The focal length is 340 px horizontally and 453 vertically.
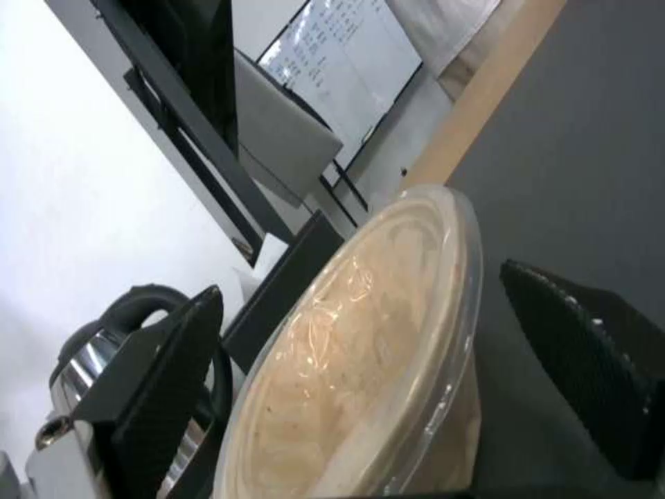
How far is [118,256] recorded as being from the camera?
56.4 centimetres

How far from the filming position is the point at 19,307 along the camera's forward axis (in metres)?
0.53

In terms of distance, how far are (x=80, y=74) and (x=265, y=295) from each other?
41.9cm

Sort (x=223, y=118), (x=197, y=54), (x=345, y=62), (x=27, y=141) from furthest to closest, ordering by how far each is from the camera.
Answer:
1. (x=345, y=62)
2. (x=223, y=118)
3. (x=197, y=54)
4. (x=27, y=141)

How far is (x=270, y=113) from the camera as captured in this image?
1662mm

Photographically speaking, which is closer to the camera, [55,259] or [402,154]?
[55,259]

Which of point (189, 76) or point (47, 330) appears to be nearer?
point (47, 330)

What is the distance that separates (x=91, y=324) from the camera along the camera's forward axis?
54.3cm

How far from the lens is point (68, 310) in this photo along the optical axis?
545 millimetres

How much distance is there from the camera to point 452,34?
111.5 cm

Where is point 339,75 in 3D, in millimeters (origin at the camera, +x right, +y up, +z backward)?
(56, 1064, -2724)

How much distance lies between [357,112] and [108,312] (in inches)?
96.77

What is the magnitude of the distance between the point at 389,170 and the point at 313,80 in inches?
33.38

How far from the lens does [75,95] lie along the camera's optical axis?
0.55 meters

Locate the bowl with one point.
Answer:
[360,374]

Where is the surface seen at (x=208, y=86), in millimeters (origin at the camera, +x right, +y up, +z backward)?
(-320, 319, -864)

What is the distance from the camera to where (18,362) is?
52.8cm

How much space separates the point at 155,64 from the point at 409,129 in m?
2.50
